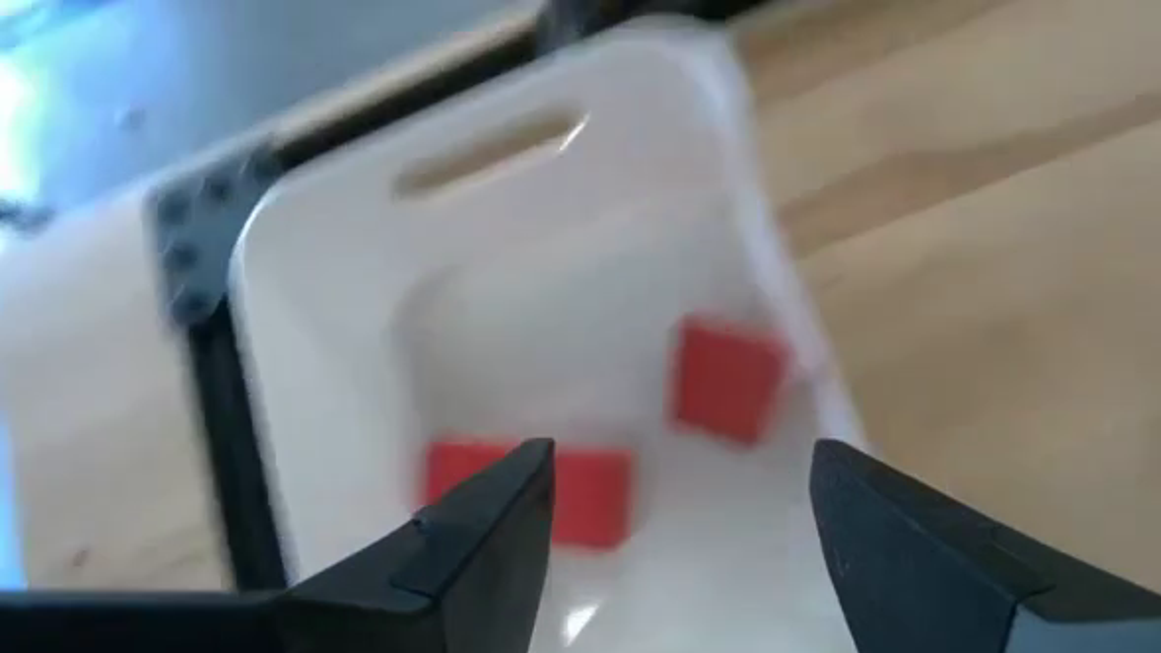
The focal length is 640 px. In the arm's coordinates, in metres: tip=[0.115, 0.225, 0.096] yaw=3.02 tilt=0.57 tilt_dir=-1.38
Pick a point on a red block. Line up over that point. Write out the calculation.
Red block: pixel (730, 358)
Spot straight below the gripper: (729, 478)
Error right in the picture ~ 0.004 m
Error up in the picture ~ 0.034 m
Picture right, in the arm's axes = (cos(yaw), sin(yaw)) = (cos(3.02), sin(3.02)) = (-0.993, 0.121)
Picture up, in the arm's axes = (-sin(yaw), cos(yaw)) = (-0.121, -0.993)
Move = error right * picture right + error up * picture up = 0.004 * (-0.993, 0.121) + 0.034 * (-0.121, -0.993) = (-0.008, -0.033) m
Goal = tip + move = (0.115, 0.225) + (-0.008, -0.033) = (0.107, 0.192) m
Distance to move = sqrt((-0.008)**2 + (-0.033)**2) = 0.034 m
Lined up to begin with (within 0.02 m)? 0.034 >= 0.02, so no
